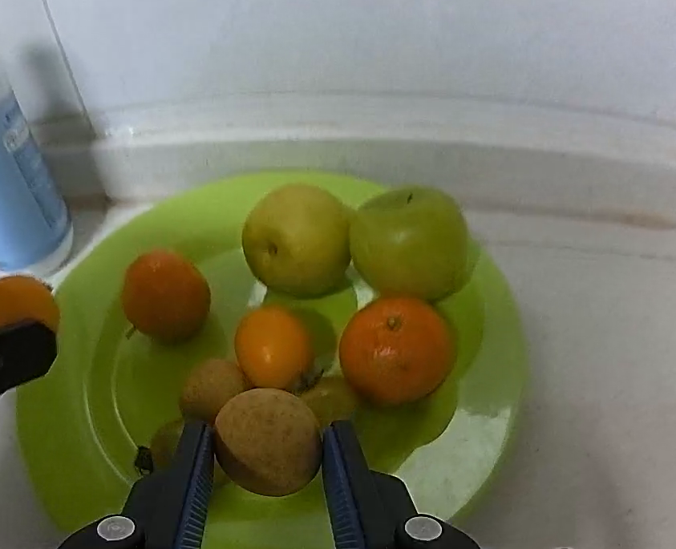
Query: Report the depth value at point x=614, y=502. Report lengths in centimeters.
Result: 15.9 centimetres
Query: Give me the range from the camera to point x=195, y=152. Report lengths in centimeters.
Result: 27.8 centimetres
Query: Between point x=198, y=58 and point x=218, y=447, which is nearer the lens?
Result: Point x=218, y=447
Query: Which is farther from the spot the photo was taken from, point x=481, y=370 or point x=565, y=199?
Result: Point x=565, y=199
Query: Looking at this photo, what's the depth of point x=537, y=450? Report lengths in centimeters.
Result: 17.9 centimetres
Query: How long would a straight line from point x=198, y=58 to point x=537, y=450 be? Report lengths in centimeters.
Result: 25.5 centimetres
Query: What's the 3D distance point x=481, y=370 to point x=614, y=502? Report lengths in centimeters.
Result: 8.0 centimetres
